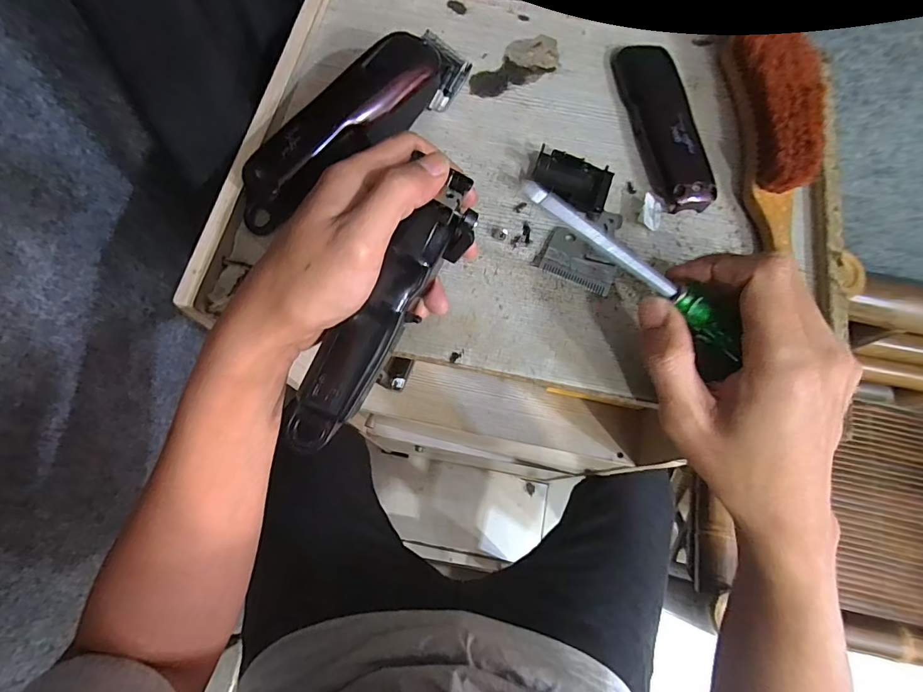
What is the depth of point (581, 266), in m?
0.289
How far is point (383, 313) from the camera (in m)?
0.246
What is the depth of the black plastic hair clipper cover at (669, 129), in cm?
31.9
